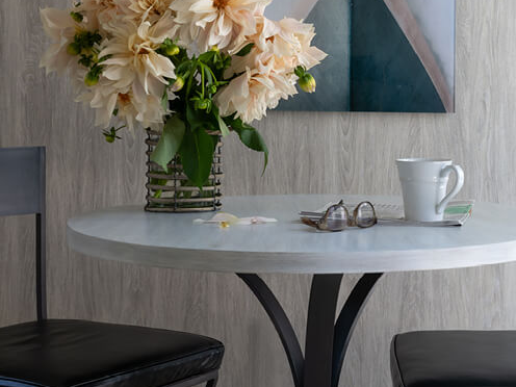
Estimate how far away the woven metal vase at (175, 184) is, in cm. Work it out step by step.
Opposite edges: (151, 131), (151, 212)
Actual span ~ 18.1 cm
Apparent span = 212 - 131 = 81 px
Focal length ~ 900 px
Depth = focal length * actual span / apparent span = 900 * 18.1 / 81 = 201.1 cm
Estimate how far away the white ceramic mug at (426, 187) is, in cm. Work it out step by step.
Opposite edges: (399, 181), (464, 181)
Actual span ~ 13.2 cm
Apparent span = 464 - 399 = 65 px
Depth = focal length * actual span / apparent span = 900 * 13.2 / 65 = 182.8 cm
